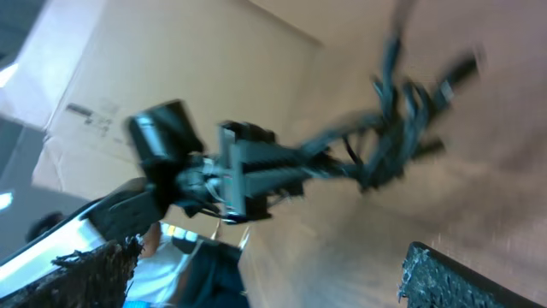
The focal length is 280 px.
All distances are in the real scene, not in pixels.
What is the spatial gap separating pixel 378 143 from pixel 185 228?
0.842m

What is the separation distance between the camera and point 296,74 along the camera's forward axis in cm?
99.7

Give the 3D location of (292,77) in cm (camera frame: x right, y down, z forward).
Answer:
(7.7, -27.0, 99.6)

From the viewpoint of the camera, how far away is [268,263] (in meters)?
0.681

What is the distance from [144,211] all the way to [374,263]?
0.288m

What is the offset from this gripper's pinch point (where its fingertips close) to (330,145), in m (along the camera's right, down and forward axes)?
(0.048, -0.040, 0.132)

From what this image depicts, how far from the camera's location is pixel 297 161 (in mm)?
238

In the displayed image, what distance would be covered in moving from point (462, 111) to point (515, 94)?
0.053 m

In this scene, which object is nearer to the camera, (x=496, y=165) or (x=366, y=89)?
(x=496, y=165)

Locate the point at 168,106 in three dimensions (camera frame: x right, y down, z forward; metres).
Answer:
(-0.109, -0.049, 0.295)

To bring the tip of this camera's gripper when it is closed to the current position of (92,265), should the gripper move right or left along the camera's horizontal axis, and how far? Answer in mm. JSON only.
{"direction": "left", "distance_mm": 47}

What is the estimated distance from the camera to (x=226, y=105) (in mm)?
946

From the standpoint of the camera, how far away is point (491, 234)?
0.795 ft

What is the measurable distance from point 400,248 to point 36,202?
287.5 centimetres

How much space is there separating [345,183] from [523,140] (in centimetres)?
26.8

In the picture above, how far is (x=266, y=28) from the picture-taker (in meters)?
0.949

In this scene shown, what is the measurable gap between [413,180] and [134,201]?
1.078 ft

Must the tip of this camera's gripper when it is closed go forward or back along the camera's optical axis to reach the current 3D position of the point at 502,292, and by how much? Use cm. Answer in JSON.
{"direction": "back", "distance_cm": 3.4}

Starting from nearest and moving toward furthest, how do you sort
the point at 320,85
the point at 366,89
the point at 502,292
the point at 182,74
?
the point at 502,292 < the point at 366,89 < the point at 320,85 < the point at 182,74

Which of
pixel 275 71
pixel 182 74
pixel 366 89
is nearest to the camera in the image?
pixel 366 89

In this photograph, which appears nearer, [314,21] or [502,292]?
[502,292]

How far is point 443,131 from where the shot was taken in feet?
1.088

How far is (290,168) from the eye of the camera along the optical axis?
239mm

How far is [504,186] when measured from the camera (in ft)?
0.808

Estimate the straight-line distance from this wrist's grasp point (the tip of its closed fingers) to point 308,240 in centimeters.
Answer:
47.3

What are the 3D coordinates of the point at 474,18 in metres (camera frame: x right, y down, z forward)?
(0.259, -0.171, 0.349)

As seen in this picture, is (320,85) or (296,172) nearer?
(296,172)
